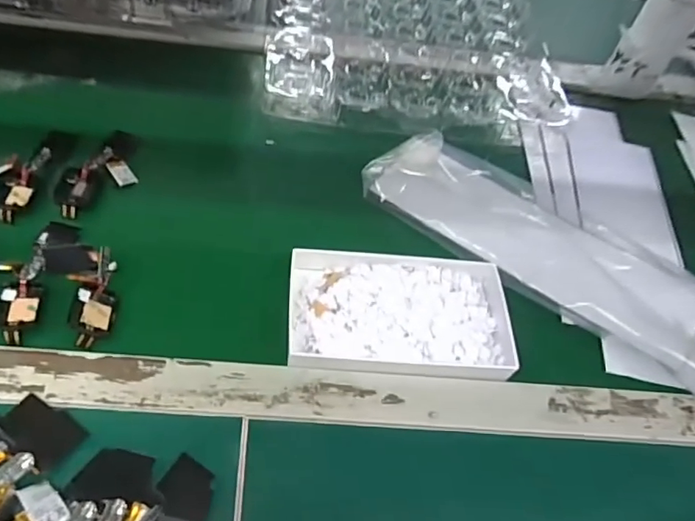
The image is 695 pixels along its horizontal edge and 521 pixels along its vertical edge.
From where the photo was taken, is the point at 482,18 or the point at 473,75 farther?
the point at 482,18

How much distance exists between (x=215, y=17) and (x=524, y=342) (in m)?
0.49

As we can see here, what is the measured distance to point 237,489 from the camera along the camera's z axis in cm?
33.4

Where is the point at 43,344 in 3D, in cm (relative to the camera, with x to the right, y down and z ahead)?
(-22.2, 6.1, 36.5)

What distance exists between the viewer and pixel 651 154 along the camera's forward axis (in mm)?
640

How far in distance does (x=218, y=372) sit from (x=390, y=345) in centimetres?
13.5

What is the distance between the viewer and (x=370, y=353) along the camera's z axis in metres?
0.41

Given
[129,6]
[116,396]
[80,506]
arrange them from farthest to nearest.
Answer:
[129,6] → [116,396] → [80,506]

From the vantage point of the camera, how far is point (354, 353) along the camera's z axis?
40.4 centimetres

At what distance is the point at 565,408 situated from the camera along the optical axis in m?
0.41

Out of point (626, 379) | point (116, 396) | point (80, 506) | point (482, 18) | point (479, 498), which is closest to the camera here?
point (80, 506)

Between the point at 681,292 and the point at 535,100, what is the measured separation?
282 millimetres

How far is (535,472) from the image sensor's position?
480 millimetres

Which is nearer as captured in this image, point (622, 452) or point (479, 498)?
point (622, 452)

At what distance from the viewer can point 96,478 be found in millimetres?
316

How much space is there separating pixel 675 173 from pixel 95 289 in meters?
0.62

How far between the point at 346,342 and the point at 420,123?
0.910ft

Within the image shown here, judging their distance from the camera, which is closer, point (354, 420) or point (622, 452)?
point (354, 420)

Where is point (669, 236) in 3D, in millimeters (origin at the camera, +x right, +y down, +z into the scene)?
(315, -22, 553)

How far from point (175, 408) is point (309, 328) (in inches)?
4.58

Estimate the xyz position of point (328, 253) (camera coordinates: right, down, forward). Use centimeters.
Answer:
(-1.8, -0.6, 46.1)

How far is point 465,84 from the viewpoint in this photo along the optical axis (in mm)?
642

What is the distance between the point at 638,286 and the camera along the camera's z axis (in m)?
0.46
